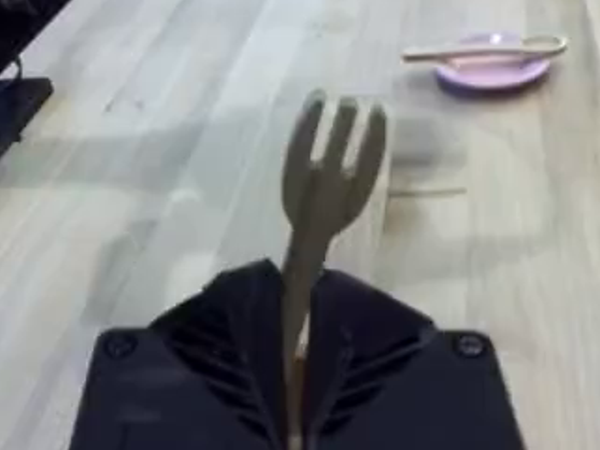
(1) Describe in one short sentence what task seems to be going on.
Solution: A gripper is holding a fork above a table, perhaps to move it to the small plate.
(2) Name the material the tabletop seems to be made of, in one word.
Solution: Wood
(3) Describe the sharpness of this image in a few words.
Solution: Soft and somewhat blurry
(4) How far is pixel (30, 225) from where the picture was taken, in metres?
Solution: 0.435 metres
